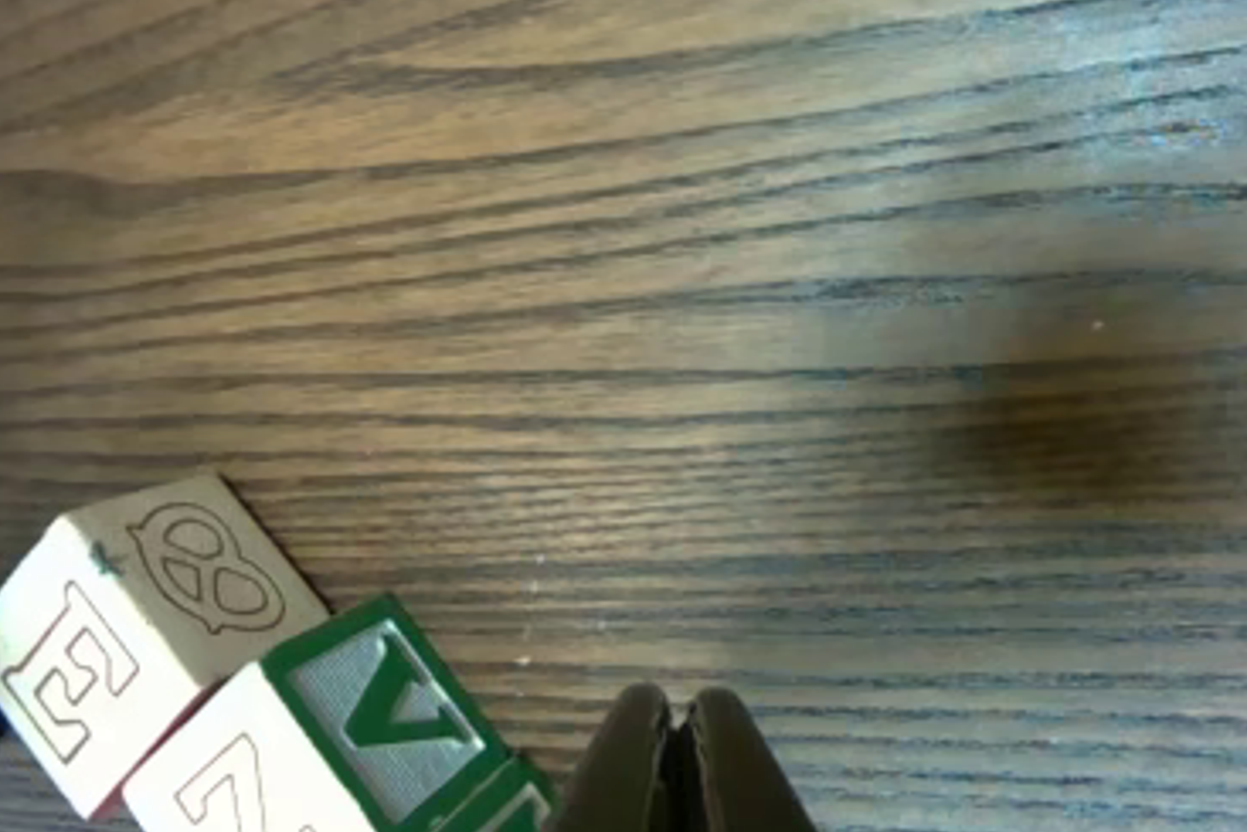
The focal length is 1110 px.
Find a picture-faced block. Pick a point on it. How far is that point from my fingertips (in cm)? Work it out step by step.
Where the fingertips would meet: pixel (670, 750), depth ≈ 9.5 cm
Picture-faced block: pixel (151, 599), depth ≈ 14.1 cm
Ahead = object depth − fingertip depth = 14.1 − 9.5 = 4.6 cm
Right of the fingertips ≈ -6.7 cm
Down from the fingertips ≈ -0.2 cm
Distance = √(ahead² + right² + down²) = √(4.6² + (-6.7)² + (-0.2)²) = 8.1 cm
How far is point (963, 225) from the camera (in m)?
0.132
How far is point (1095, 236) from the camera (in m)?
0.127
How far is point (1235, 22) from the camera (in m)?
0.121
